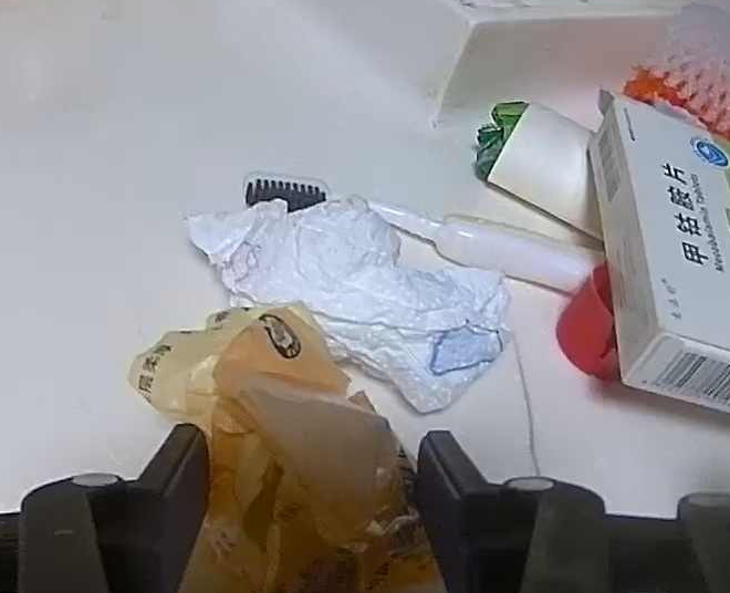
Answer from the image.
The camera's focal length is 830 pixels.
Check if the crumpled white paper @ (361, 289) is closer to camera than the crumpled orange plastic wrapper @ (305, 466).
no
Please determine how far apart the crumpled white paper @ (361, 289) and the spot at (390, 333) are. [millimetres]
15 millimetres
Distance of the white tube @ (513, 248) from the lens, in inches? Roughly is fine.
12 inches
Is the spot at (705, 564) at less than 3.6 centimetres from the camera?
no
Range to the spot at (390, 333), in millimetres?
225 millimetres
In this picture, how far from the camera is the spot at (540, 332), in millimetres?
286 millimetres
